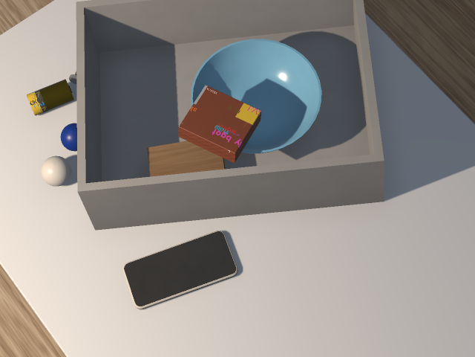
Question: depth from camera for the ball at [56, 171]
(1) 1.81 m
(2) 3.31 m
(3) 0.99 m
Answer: (1)

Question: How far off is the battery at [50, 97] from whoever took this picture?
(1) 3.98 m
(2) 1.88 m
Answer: (2)

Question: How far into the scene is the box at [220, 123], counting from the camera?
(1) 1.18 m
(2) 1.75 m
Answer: (2)

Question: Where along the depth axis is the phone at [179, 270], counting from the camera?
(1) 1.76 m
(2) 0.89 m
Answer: (1)

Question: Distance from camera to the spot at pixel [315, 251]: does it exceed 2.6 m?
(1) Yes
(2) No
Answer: (2)

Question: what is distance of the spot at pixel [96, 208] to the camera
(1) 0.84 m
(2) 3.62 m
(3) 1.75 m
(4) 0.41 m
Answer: (3)

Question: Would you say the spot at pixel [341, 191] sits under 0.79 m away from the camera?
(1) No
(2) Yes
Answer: (1)

